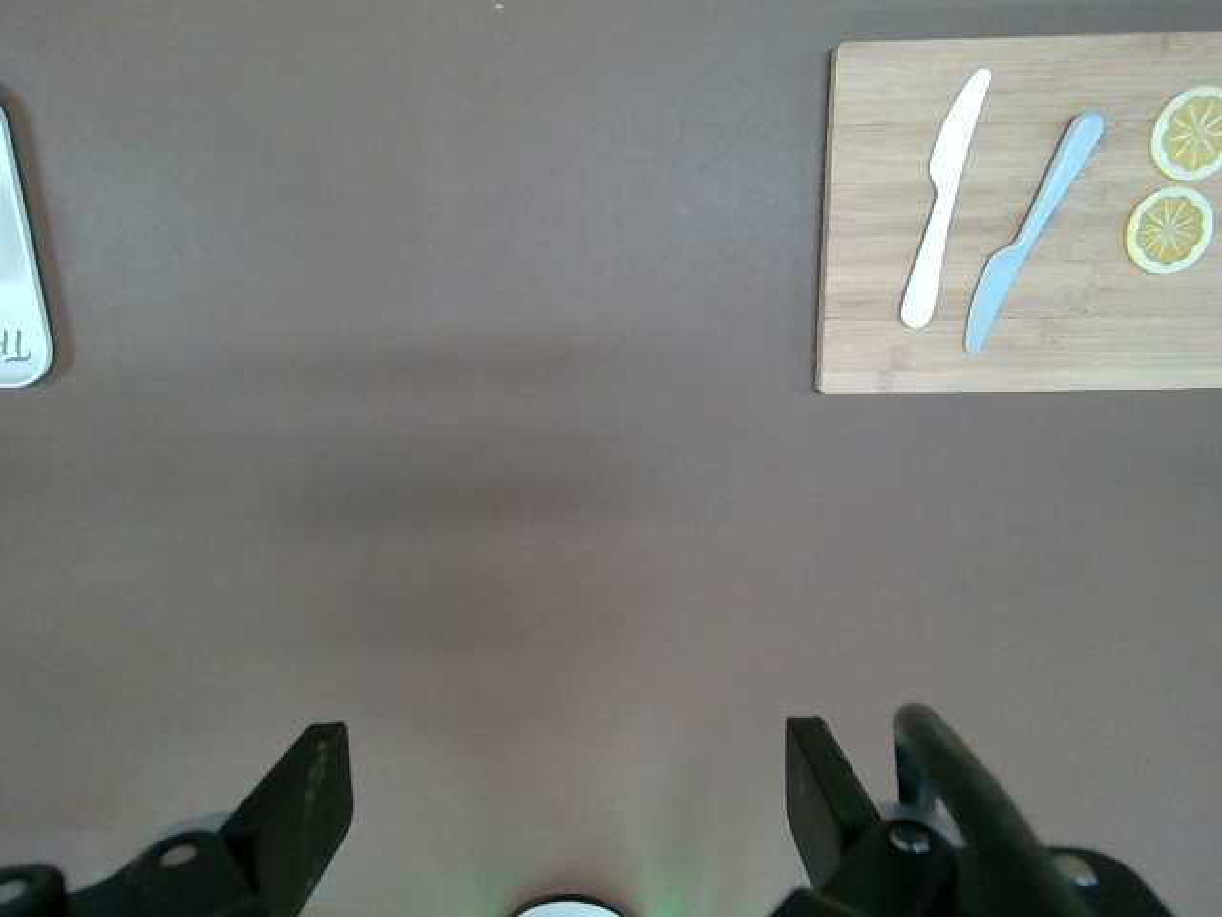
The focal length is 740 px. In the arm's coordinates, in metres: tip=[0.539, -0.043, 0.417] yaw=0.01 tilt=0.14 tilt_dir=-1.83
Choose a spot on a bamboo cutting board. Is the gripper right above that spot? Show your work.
Bamboo cutting board: at (869, 325)
Spot straight below the gripper: (616, 404)
Offset right in the image ≈ 0.185 m
Offset up in the image ≈ 0.060 m
Image right, in the arm's axes = (cos(yaw), sin(yaw)) = (cos(0.01), sin(0.01)) = (1.000, 0.010)
Image up, in the arm's axes = (-sin(yaw), cos(yaw)) = (-0.010, 1.000)
Move = offset right * image right + offset up * image up = 0.185 * (1.000, 0.010) + 0.060 * (-0.010, 1.000) = (0.184, 0.062) m
Goal = tip + move = (0.539, -0.043) + (0.184, 0.062) = (0.723, 0.019) m
Distance to move = sqrt(0.184^2 + 0.062^2) = 0.194 m
Lined up (within 0.02 m)? 0.194 >= 0.02, so no
